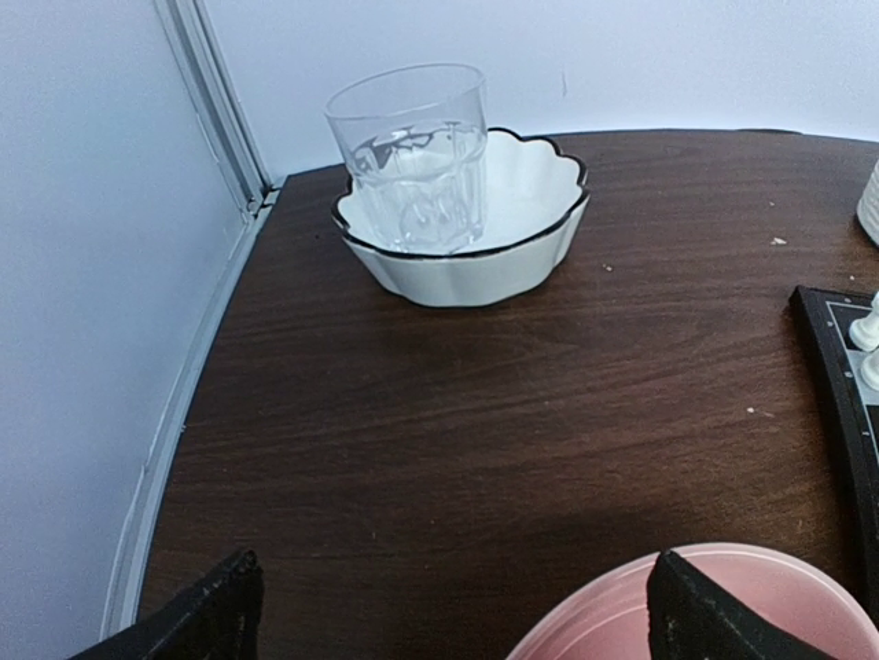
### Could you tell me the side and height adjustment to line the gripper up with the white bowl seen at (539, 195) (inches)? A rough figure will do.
right: 2 inches, up: 2 inches

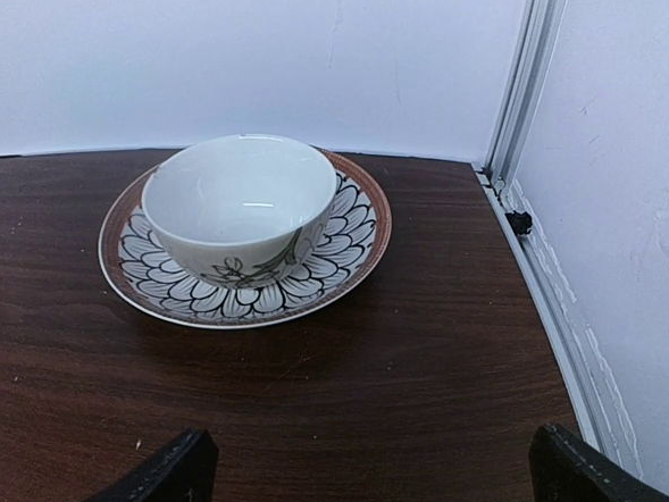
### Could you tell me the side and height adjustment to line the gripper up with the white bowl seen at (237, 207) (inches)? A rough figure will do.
left: 4 inches, up: 0 inches

